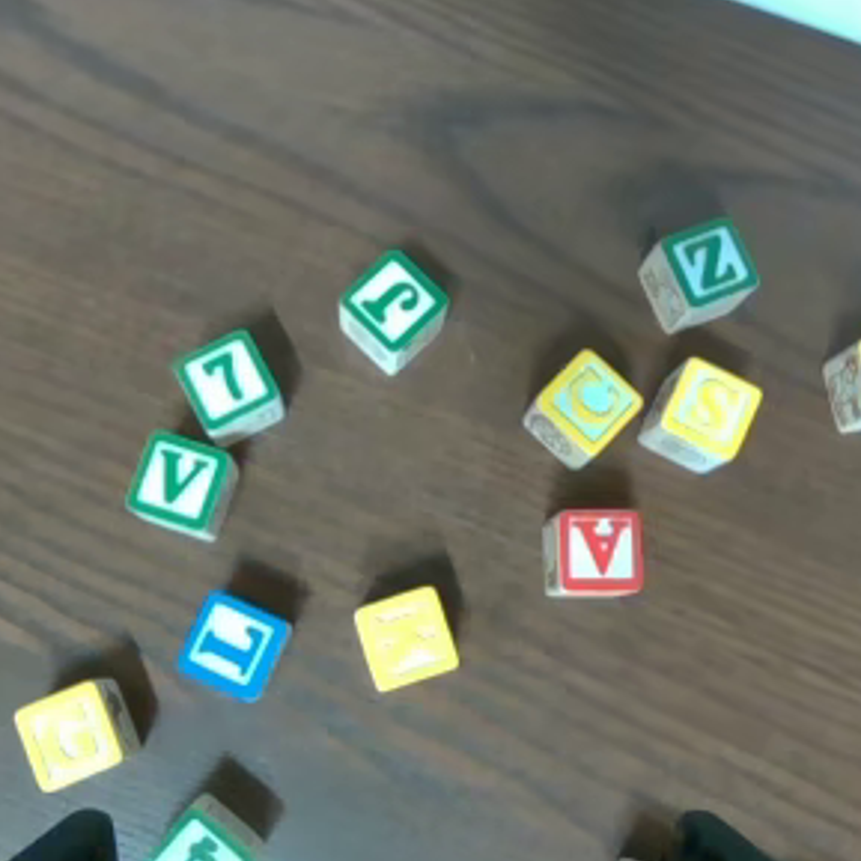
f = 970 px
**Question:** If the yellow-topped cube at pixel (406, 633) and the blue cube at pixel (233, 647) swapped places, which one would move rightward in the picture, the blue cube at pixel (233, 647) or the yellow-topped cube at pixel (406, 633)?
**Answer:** the blue cube

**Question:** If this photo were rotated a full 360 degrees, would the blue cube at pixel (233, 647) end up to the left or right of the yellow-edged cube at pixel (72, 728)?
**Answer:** right

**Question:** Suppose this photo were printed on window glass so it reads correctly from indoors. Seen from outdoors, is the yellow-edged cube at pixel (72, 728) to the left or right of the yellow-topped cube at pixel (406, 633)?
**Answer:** right

